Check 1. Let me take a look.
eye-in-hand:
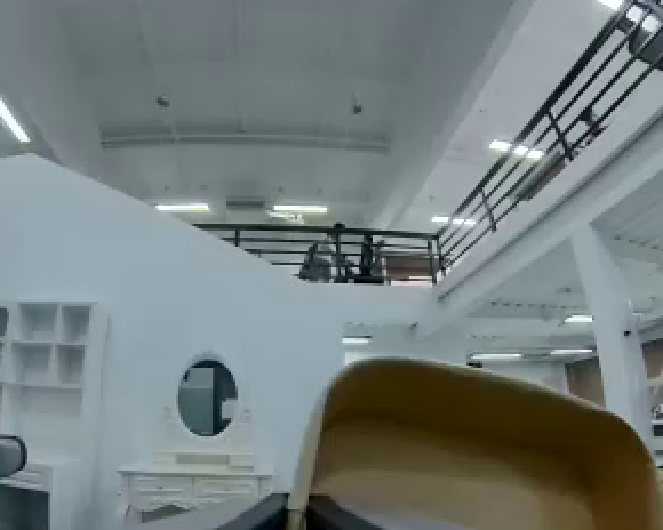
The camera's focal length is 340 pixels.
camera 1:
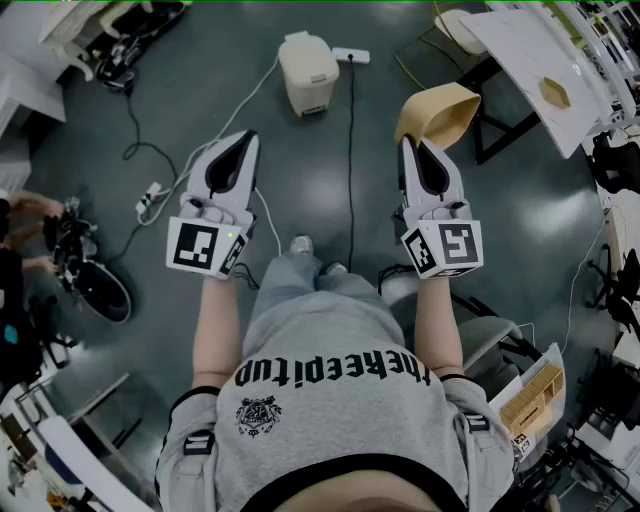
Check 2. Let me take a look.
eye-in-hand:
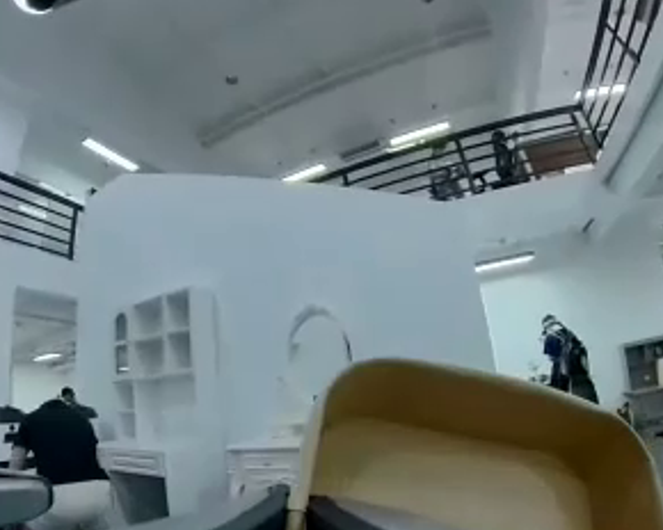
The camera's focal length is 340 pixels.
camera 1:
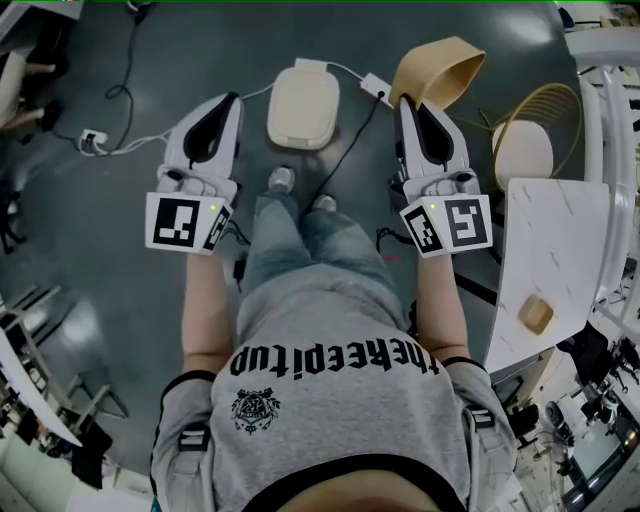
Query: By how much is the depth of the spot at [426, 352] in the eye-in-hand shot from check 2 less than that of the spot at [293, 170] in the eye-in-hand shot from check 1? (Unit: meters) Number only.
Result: 4.87
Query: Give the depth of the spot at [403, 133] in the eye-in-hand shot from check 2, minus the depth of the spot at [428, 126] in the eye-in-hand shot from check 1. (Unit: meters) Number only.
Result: 1.43
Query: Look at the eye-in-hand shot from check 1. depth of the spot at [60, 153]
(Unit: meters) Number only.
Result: 4.74
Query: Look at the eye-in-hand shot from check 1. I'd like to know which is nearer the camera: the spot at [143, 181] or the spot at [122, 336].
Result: spot at [122, 336]
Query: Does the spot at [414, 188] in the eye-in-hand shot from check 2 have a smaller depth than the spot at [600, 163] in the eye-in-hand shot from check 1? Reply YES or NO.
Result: NO.
